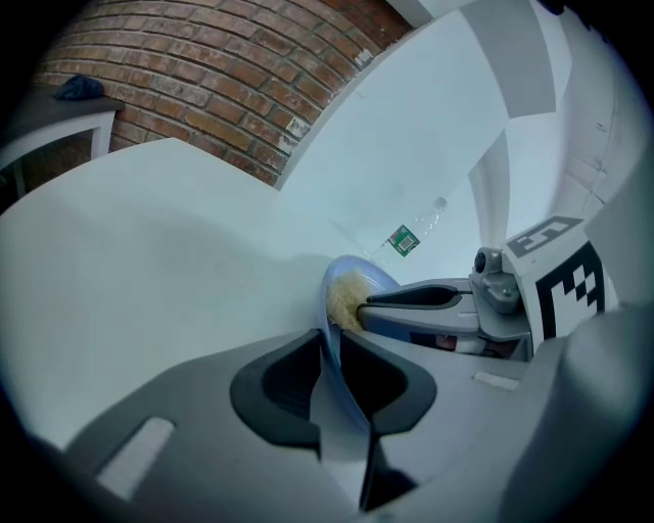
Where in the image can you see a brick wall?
[205, 83]

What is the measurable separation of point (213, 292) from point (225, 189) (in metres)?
0.17

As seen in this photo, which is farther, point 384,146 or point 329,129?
point 384,146

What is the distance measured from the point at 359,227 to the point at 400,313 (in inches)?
13.55

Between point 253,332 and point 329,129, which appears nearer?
point 253,332

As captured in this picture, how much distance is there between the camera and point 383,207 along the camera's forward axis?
0.40 metres

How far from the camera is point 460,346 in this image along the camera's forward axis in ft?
0.25

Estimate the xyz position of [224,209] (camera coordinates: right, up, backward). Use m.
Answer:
(-0.127, 0.060, -0.164)

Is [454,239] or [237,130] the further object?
[454,239]

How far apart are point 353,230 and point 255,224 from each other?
29.5 centimetres

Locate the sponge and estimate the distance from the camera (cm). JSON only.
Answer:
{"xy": [344, 297], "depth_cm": 15.0}

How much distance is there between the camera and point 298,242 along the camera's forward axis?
0.749 ft

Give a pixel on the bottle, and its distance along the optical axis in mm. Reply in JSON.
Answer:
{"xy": [408, 240], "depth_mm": 336}

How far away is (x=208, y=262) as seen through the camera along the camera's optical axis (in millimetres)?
110

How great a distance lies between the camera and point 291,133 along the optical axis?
0.38 m

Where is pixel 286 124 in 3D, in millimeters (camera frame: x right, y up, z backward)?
(-122, 397, -359)

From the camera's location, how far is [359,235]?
44.7cm

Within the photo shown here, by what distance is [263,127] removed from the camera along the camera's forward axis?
348 millimetres

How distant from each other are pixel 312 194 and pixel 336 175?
7.1 cm

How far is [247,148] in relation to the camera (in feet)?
1.24
